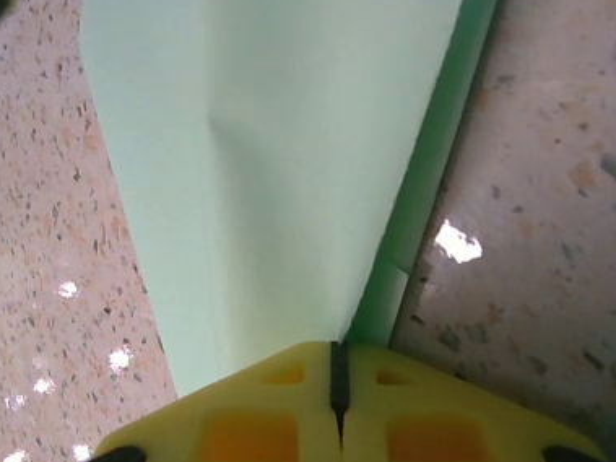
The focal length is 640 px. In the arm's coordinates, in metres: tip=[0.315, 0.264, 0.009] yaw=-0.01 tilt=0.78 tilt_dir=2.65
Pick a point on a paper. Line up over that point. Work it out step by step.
Paper: pixel (283, 70)
Spot straight below the gripper: (356, 370)
Offset right in the image ≈ -0.011 m
Offset up in the image ≈ 0.045 m
Image right, in the arm's axes = (cos(yaw), sin(yaw)) = (cos(-0.01), sin(-0.01)) = (1.000, -0.010)
Image up, in the arm's axes = (-sin(yaw), cos(yaw)) = (0.010, 1.000)
Move = offset right × image right + offset up × image up = -0.011 × (1.000, -0.010) + 0.045 × (0.010, 1.000) = (-0.011, 0.045) m
New position = tip + move = (0.315, 0.264) + (-0.011, 0.045) = (0.304, 0.309) m
Length of the move = √((-0.011)² + 0.045²) = 0.046 m
Lined up before the move (within 0.02 m)? 0.046 ≥ 0.02, so no
